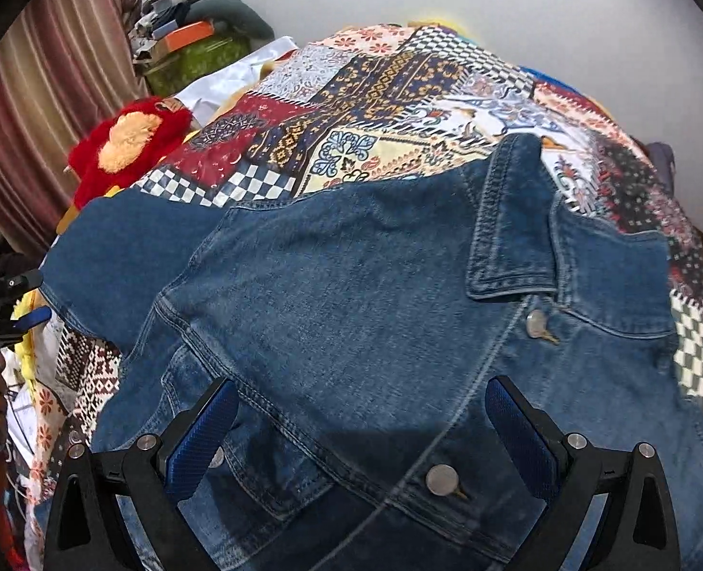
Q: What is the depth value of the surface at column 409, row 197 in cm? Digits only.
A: 17.2
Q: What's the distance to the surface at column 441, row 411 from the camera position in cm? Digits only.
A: 13.3
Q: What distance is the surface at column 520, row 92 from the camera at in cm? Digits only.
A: 33.8
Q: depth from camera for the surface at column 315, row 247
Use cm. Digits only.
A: 18.9
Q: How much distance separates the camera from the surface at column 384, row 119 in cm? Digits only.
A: 26.0
